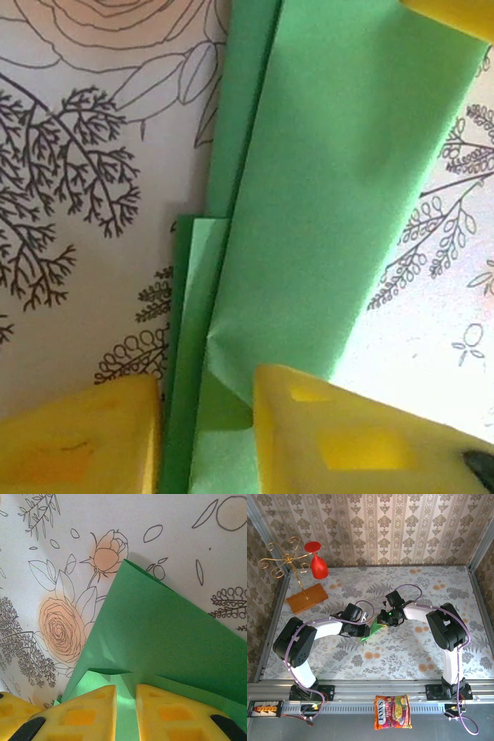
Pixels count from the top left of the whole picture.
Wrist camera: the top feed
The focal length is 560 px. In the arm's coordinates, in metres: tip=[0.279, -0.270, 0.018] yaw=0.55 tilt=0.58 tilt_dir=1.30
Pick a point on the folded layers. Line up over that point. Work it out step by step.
Folded layers: pixel (333, 176)
Going straight down, the gripper lands at: (196, 388)
Offset right in the image ≈ 0.026 m
Offset up in the image ≈ 0.035 m
Image right, in the arm's axes = (cos(yaw), sin(yaw)) = (cos(0.55), sin(0.55)) = (0.853, 0.523)
Image up, in the arm's axes = (-sin(yaw), cos(yaw)) = (-0.523, 0.853)
Move = offset right × image right + offset up × image up = 0.026 × (0.853, 0.523) + 0.035 × (-0.523, 0.853) = (0.004, 0.043) m
Target = tip + move = (0.279, -0.270) + (0.004, 0.043) = (0.283, -0.227) m
Length of the move = √(0.004² + 0.043²) = 0.043 m
Lined up before the move (within 0.02 m)? 0.043 ≥ 0.02, so no
